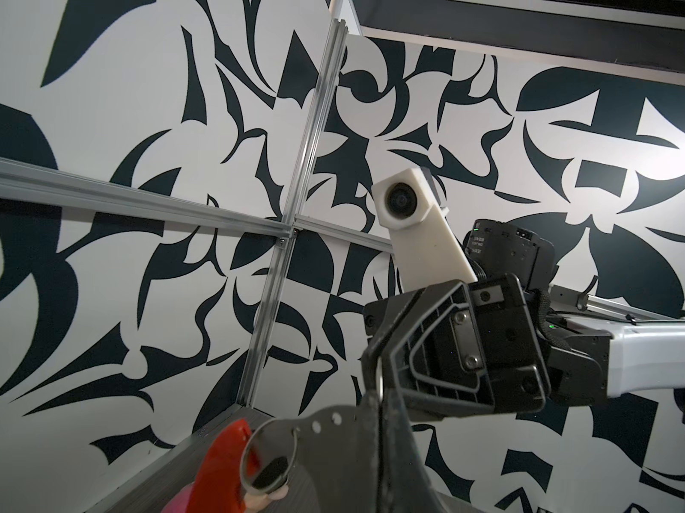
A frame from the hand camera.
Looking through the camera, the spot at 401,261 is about 19.6 centimeters away.
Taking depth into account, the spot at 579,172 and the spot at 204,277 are 82.5 centimeters apart.
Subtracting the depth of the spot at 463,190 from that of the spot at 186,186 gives -17.6 centimeters.
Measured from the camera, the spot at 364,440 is 7.2 centimeters away.
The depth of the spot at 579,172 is 58.5 centimeters.
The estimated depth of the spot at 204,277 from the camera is 58.1 centimeters.
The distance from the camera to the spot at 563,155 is 59.5 centimeters.
